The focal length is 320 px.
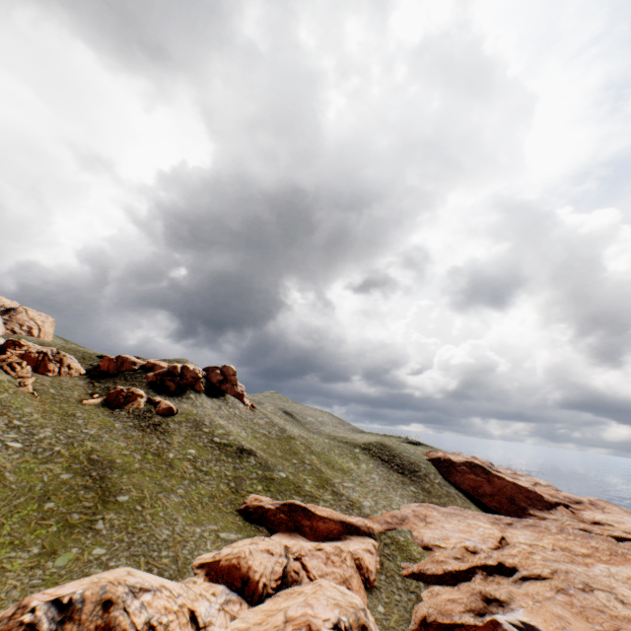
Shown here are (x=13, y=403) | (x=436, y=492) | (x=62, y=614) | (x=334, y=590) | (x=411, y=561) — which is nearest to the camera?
(x=62, y=614)

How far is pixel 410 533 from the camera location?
4450cm

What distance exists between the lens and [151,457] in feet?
143

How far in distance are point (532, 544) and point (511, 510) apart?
1843cm

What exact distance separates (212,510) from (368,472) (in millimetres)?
33780

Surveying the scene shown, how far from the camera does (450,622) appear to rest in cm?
2842

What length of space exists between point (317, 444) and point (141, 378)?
39429 millimetres

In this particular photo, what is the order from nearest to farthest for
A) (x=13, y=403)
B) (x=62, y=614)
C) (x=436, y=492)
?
(x=62, y=614), (x=13, y=403), (x=436, y=492)

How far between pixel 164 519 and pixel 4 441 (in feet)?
70.4

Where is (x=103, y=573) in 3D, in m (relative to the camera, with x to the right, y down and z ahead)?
(-14.13, 17.15, 20.98)

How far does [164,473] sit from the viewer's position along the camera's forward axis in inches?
1620

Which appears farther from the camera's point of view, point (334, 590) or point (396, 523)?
point (396, 523)

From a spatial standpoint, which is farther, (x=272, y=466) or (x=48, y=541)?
(x=272, y=466)

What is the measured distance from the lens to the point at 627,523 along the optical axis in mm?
62219

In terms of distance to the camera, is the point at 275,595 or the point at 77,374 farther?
the point at 77,374

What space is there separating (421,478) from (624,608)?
113 feet

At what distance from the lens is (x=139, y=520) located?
104 ft

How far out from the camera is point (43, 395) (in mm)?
48594

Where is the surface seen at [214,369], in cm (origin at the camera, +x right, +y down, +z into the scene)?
(-2444, 1300, 7631)

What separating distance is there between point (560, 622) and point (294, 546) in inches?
942

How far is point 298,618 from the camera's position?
22203mm

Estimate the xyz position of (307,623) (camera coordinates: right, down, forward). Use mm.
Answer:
(-567, 20859, 21359)

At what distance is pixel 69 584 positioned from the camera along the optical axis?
1958cm
